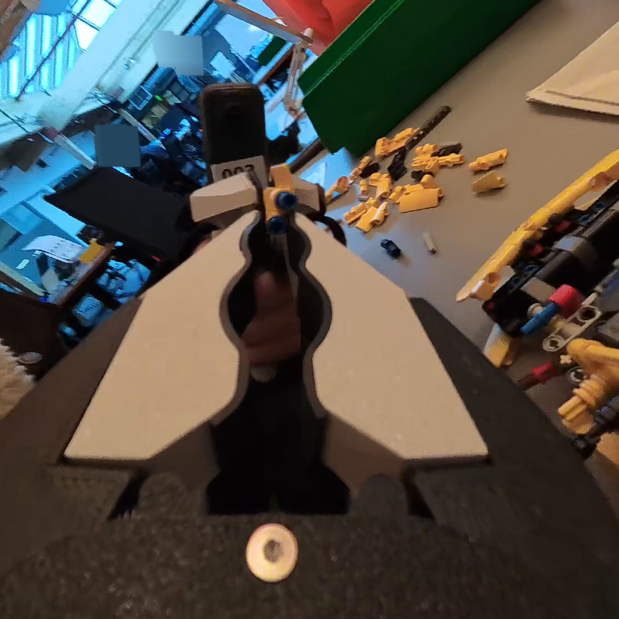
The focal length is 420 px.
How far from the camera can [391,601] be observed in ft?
0.166

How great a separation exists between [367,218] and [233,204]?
241 millimetres

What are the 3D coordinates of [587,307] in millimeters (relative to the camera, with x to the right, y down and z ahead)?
(102, -4, 165)

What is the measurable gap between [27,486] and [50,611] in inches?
0.77

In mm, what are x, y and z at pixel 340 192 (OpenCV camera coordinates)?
(34, -141, 476)

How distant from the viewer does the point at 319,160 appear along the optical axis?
2.074 ft

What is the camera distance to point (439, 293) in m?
0.269

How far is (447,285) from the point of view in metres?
0.269

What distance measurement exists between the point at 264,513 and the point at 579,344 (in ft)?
0.534

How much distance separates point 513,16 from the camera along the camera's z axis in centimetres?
43.0

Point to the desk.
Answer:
(403, 280)

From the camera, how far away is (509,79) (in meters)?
0.370

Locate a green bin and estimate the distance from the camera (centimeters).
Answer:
[431,40], 43.2 centimeters

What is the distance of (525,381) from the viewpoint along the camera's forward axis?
0.584 ft

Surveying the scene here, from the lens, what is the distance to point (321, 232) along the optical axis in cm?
11.8
